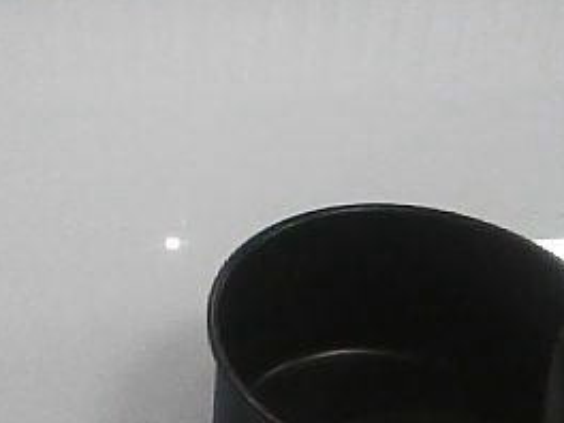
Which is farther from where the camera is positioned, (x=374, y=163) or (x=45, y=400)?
(x=374, y=163)

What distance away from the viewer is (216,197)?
25.19 inches

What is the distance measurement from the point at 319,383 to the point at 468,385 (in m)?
0.07

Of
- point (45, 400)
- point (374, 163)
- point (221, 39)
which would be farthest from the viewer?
point (221, 39)

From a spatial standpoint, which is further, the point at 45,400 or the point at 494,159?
the point at 494,159

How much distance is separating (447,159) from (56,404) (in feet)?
1.07

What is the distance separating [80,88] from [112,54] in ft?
0.19

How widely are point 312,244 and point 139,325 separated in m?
0.11

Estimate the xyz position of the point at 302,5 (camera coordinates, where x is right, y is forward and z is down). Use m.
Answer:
(0.018, 0.893, -0.177)

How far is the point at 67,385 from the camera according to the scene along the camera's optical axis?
49.8 centimetres

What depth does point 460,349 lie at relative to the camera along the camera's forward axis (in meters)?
0.50

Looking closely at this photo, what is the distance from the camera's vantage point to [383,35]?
85.3 cm

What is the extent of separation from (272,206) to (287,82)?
165mm

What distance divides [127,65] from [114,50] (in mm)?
26

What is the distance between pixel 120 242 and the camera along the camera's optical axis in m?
0.59

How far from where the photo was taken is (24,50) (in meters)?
0.78

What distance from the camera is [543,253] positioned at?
45.5 centimetres

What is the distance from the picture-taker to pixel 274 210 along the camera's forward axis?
0.63 metres

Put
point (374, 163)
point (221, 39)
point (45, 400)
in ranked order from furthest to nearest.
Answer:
point (221, 39)
point (374, 163)
point (45, 400)

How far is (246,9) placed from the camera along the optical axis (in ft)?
2.87

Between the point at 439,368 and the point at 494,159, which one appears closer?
the point at 439,368

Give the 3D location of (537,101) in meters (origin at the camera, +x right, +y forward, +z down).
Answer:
(0.188, 0.779, -0.082)

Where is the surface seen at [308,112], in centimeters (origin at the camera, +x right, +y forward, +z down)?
(1.9, 73.7, -7.0)
